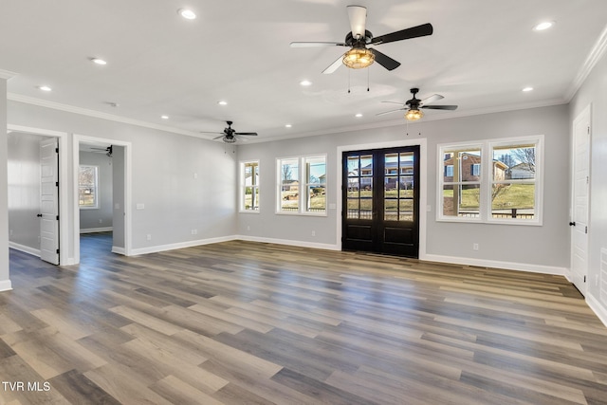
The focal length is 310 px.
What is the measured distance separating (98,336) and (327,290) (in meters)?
2.65

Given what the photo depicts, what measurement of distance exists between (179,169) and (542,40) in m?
7.14

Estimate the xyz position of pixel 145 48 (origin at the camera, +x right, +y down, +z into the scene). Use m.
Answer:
(-1.76, -1.71, 3.42)

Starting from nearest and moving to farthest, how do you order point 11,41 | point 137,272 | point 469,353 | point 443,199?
point 469,353 < point 11,41 < point 137,272 < point 443,199

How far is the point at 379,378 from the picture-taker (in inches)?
86.5

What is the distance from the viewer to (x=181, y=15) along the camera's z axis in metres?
2.79

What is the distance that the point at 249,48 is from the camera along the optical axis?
343cm

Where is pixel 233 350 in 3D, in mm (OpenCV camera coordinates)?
(-588, 1248, 2596)

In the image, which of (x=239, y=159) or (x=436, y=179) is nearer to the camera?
(x=436, y=179)

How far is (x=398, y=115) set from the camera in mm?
6129

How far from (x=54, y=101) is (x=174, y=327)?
15.7 ft

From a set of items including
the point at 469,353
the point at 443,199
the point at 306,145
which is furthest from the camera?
the point at 306,145

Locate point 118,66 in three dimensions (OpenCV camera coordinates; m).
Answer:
(-2.35, -1.72, 3.90)

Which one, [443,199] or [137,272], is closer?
[137,272]

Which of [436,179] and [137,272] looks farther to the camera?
[436,179]

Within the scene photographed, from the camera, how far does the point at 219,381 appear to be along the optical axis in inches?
84.7

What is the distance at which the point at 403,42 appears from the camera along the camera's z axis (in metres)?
3.26

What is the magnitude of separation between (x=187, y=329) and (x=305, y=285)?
1.89 meters

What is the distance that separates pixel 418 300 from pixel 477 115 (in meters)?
3.91

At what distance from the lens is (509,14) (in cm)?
275

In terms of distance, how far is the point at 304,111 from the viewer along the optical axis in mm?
5969

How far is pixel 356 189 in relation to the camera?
727 cm

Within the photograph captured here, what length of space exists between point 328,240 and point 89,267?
493 cm
